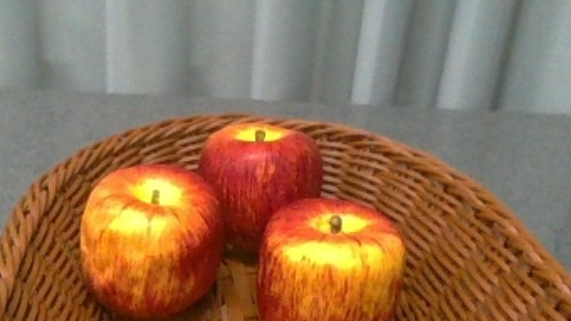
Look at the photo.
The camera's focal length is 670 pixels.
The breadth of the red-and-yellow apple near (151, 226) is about 64 mm.
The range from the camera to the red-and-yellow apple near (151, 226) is 292 mm.
